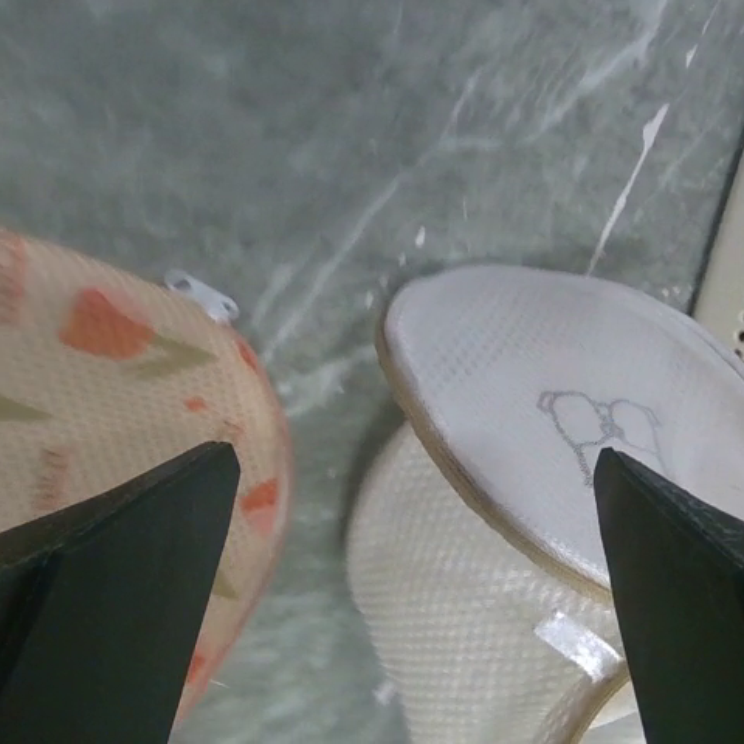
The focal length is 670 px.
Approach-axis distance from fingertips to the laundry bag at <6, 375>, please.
1.4 centimetres
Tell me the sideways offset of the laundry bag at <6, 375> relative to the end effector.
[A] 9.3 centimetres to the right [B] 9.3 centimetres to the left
[B] 9.3 centimetres to the left
